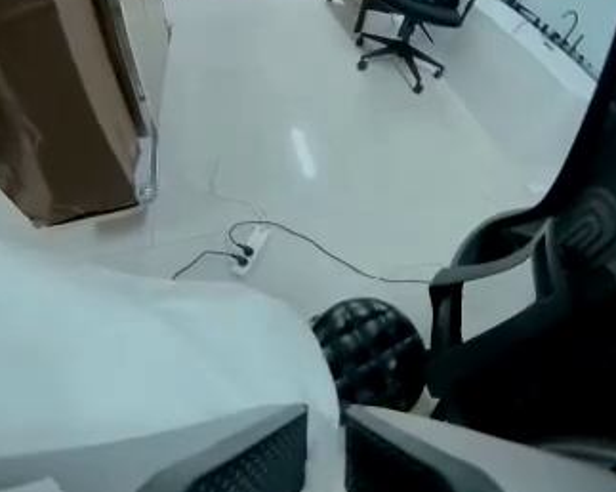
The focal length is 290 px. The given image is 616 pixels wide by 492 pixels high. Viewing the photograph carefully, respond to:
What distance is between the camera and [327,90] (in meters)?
1.544

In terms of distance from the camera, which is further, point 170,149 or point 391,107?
point 391,107

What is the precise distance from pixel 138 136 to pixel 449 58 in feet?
6.604

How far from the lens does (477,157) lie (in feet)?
4.815

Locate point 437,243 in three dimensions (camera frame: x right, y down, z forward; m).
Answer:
(0.546, -0.017, 1.150)

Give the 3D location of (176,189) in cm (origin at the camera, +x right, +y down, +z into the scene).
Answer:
(-52.7, -22.9, 111.0)

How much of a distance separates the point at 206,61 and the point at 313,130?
857 millimetres

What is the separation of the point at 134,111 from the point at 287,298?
32.22 inches

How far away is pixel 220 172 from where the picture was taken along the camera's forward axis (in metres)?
1.175

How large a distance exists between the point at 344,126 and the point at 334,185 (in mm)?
405

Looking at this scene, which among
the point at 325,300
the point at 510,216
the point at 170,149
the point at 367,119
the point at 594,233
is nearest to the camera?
the point at 594,233

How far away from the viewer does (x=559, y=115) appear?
1.115m

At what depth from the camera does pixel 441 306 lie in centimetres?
54.1

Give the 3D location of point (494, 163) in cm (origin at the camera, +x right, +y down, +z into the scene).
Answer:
(107.7, -50.0, 147.0)

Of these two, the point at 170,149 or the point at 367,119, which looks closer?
the point at 170,149

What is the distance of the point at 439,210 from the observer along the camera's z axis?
1237 mm

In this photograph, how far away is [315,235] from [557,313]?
89.3 centimetres

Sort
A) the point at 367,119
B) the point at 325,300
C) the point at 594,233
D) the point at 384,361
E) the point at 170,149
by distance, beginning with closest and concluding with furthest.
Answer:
the point at 594,233, the point at 384,361, the point at 325,300, the point at 170,149, the point at 367,119

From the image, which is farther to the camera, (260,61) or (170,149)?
(260,61)

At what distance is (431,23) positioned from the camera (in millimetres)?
1379

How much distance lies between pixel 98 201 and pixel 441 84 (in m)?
2.124

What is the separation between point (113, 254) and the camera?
95.1 cm

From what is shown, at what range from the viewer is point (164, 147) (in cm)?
120.3
